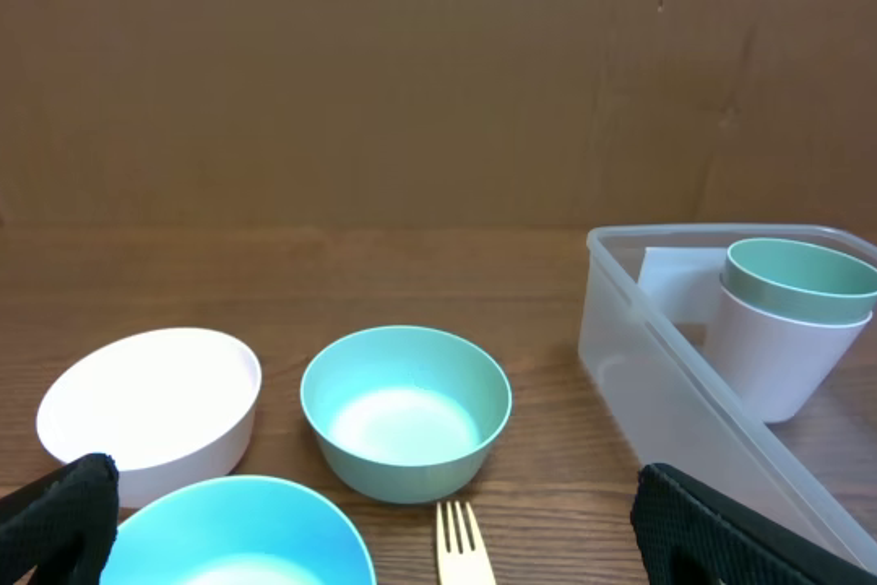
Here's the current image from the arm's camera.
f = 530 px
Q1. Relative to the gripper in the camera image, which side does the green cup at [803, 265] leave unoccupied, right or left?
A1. left

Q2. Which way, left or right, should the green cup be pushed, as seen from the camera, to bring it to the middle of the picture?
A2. left

